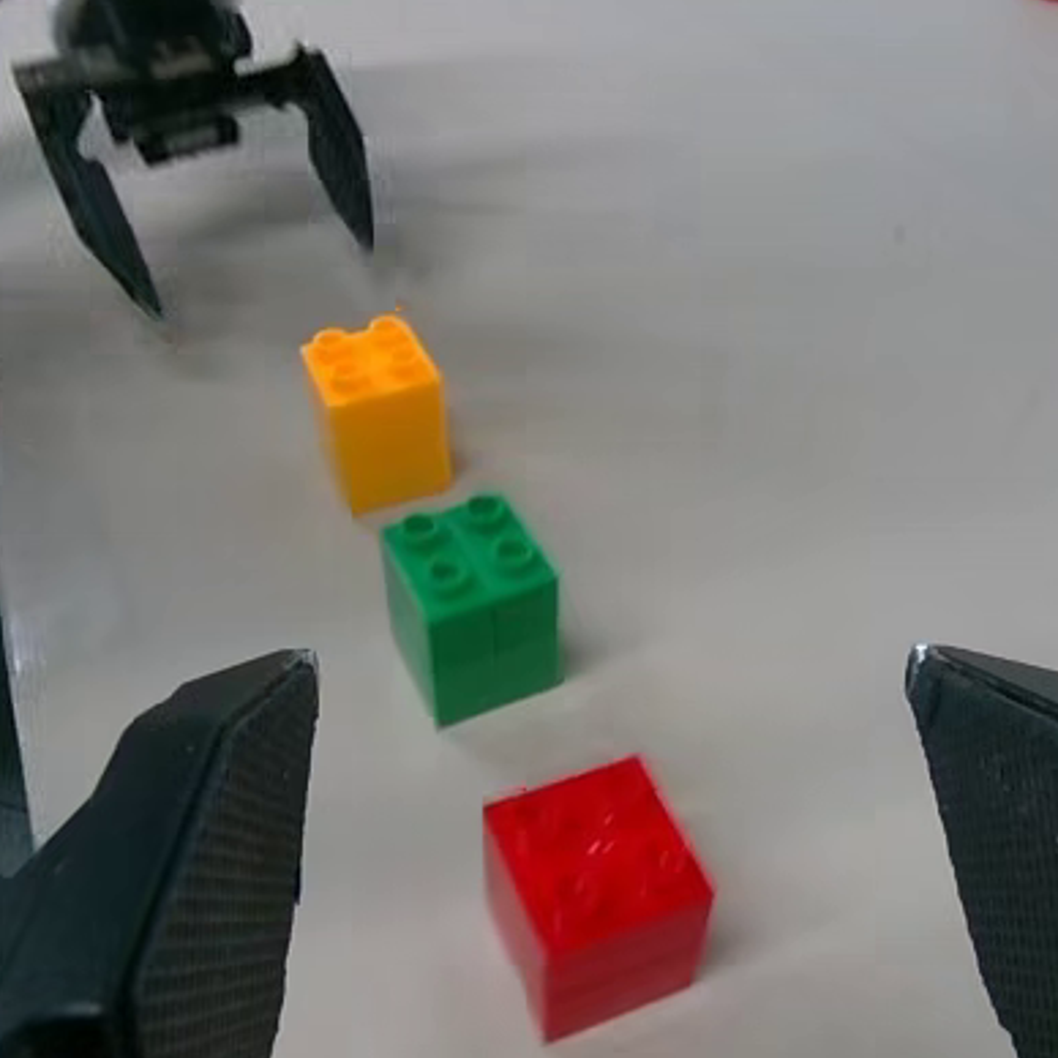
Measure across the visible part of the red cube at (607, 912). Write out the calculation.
Actual size ≈ 4.3 cm
Endpoints: (554, 782), (645, 1004)
Apparent size = √((645 - 554)² + (1004 - 782)²) = 240 px
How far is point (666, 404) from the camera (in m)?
0.326
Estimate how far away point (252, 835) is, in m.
0.078
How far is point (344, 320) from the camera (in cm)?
36.1
